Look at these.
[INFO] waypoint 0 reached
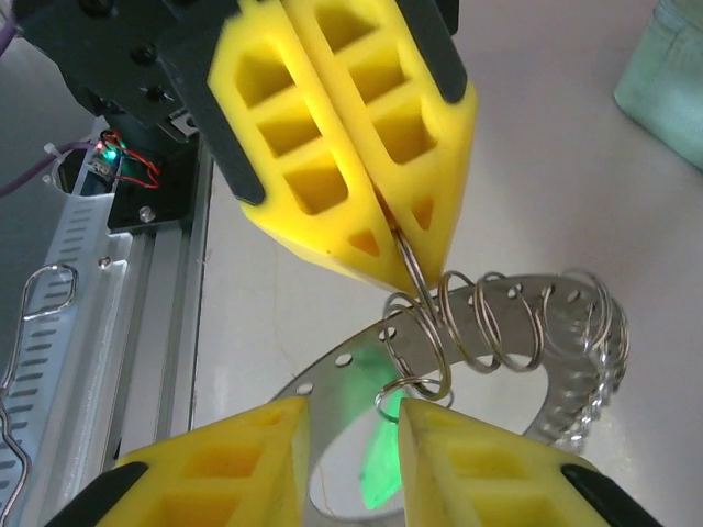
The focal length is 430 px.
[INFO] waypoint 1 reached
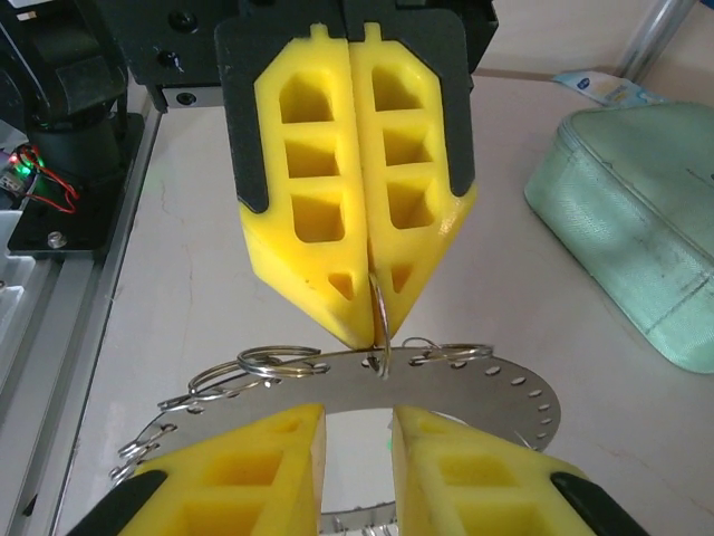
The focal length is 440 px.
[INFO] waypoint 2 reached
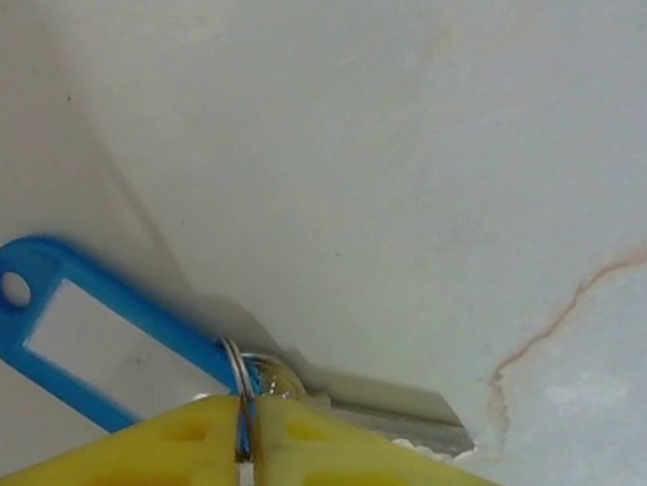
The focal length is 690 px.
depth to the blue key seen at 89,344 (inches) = 4
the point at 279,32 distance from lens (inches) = 4
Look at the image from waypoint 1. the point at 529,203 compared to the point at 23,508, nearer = point at 23,508
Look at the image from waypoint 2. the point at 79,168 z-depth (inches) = 4
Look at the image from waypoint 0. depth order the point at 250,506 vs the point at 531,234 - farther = point at 531,234
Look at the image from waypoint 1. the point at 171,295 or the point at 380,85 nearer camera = point at 380,85
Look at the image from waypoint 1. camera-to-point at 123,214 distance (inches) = 15
